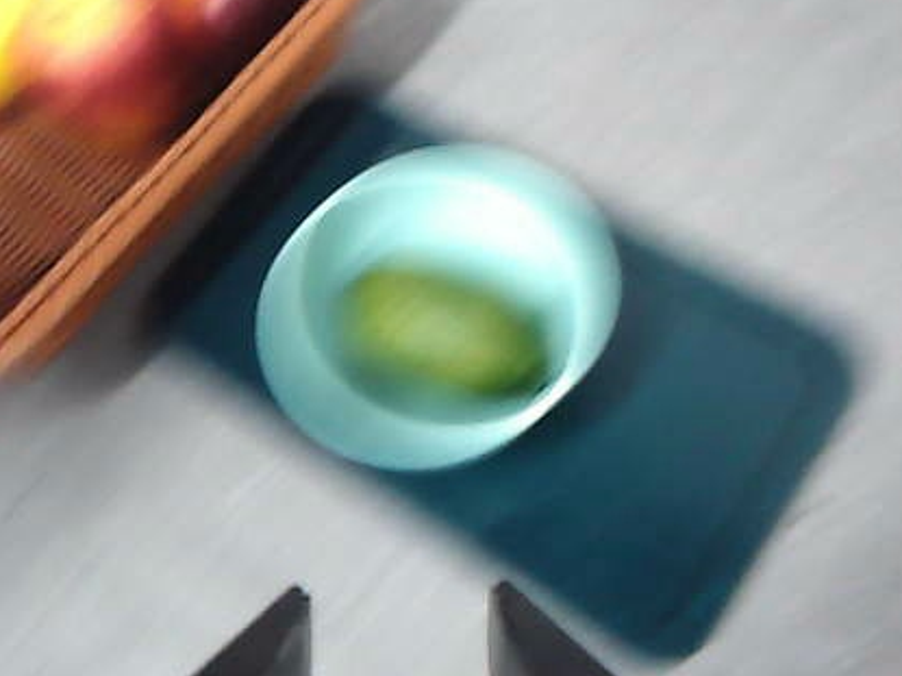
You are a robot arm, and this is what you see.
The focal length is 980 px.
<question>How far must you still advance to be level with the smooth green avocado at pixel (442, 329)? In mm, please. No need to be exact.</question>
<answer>Approx. 231 millimetres.</answer>
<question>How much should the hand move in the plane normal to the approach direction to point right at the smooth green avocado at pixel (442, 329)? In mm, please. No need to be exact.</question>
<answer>Right: 16 millimetres and down: 38 millimetres.</answer>
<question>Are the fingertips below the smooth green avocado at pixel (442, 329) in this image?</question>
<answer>Yes.</answer>
